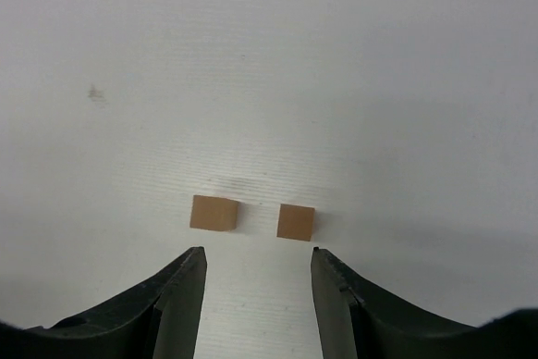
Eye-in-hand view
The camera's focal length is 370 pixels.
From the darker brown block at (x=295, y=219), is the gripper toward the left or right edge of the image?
left
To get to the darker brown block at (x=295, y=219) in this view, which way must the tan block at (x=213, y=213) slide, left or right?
right
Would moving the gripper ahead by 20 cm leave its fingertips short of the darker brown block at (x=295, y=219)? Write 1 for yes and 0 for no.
0
